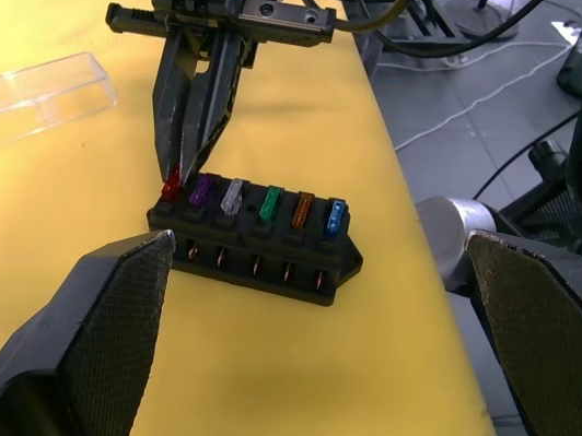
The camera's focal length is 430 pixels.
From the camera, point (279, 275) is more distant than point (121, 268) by 4.9 inches.
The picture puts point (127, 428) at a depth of 2.9 inches.
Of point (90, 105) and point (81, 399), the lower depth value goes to point (81, 399).
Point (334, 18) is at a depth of 7.5 inches.
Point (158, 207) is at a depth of 7.7 inches.
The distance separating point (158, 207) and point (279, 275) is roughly 2.5 inches.
